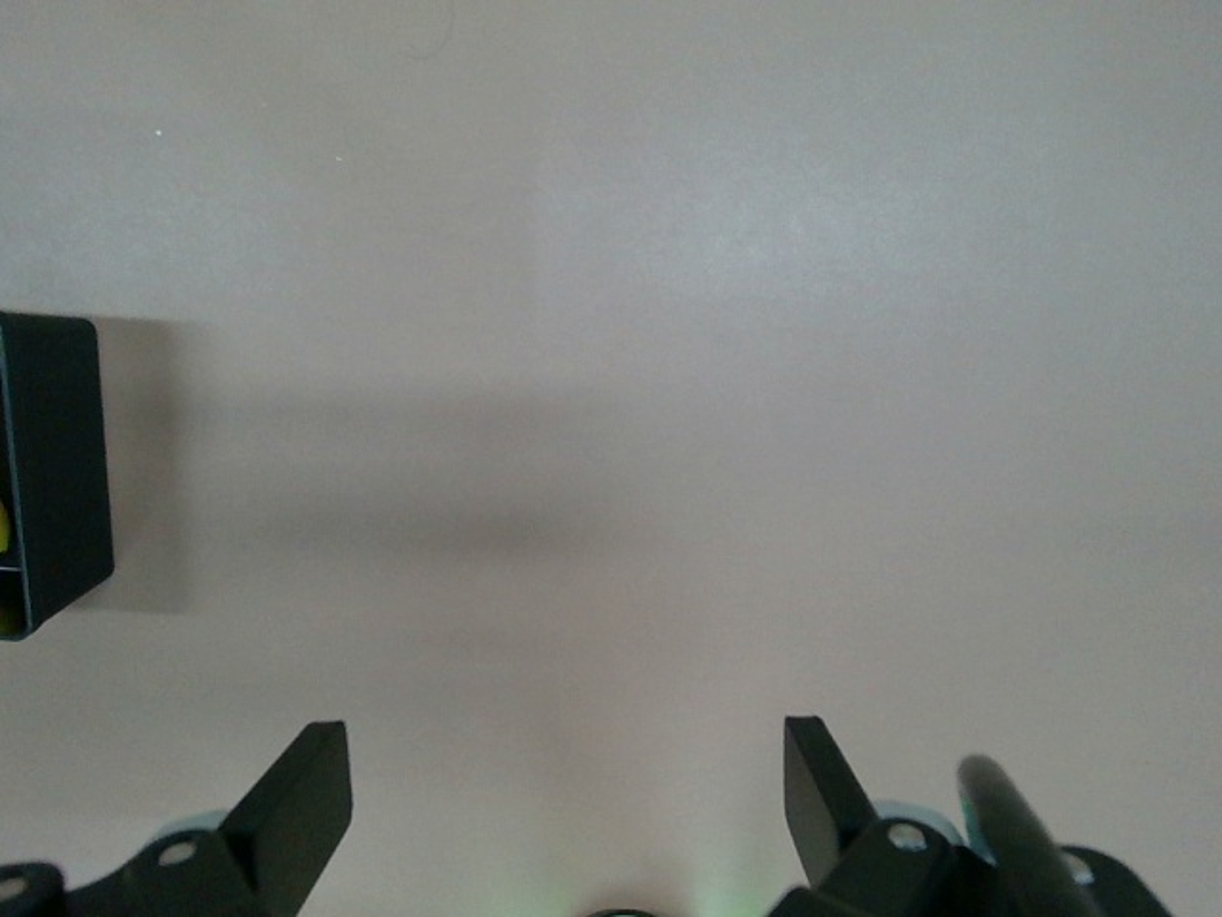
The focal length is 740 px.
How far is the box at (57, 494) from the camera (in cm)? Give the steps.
True size ≈ 22.5 cm
Edges: (57, 318), (57, 614)
Apparent size = 614 − 318 = 296 px
Distance = focal length × true size / apparent size = 740 × 22.5 / 296 = 56.2 cm
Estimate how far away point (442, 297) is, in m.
0.577
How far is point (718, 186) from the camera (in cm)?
55.3
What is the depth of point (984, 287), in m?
0.561
